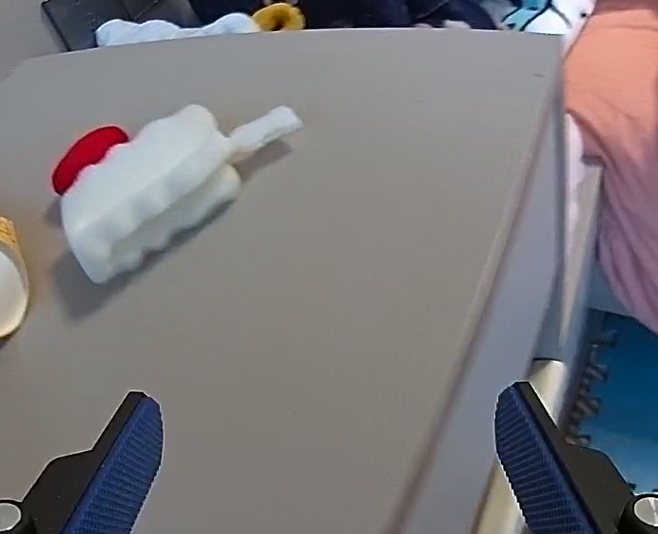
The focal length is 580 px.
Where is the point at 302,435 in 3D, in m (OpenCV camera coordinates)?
(-0.008, 0.053, 0.178)

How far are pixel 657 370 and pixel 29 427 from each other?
96.1cm

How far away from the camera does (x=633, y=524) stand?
0.07 m

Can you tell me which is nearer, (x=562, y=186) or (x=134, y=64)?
(x=562, y=186)

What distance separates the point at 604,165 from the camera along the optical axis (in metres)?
0.63

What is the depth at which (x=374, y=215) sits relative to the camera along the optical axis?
22.7 cm

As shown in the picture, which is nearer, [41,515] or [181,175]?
[41,515]

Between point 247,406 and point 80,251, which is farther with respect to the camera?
point 80,251

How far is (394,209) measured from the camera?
0.743 feet

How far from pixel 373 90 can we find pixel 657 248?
564 millimetres

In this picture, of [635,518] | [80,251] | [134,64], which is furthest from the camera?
[134,64]

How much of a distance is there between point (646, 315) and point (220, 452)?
0.77 metres

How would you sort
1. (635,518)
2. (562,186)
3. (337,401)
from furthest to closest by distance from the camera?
1. (562,186)
2. (337,401)
3. (635,518)

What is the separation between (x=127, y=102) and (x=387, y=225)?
22.7 centimetres

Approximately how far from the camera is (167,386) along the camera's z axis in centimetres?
20.4

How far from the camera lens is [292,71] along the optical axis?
316mm

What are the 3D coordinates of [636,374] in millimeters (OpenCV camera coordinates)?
(526, 188, 884)

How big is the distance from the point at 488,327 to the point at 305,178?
0.10 meters

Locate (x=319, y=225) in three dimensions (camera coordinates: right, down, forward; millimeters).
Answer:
(-4, -17, 233)

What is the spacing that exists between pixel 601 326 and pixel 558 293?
63.8 cm

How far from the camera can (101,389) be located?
0.21 m

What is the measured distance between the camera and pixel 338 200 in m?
0.24

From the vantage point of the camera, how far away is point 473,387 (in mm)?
204
